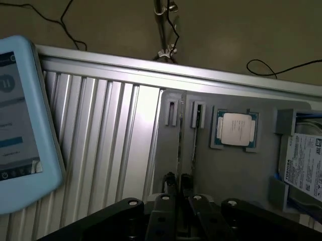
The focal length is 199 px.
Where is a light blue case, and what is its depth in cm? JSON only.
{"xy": [20, 121], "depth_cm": 25.7}
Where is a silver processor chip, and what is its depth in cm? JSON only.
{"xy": [236, 128], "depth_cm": 25.8}
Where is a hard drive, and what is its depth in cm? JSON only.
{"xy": [304, 168], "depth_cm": 20.4}
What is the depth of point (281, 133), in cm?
24.7
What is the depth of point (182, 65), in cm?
28.3
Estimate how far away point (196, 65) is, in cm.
115.5
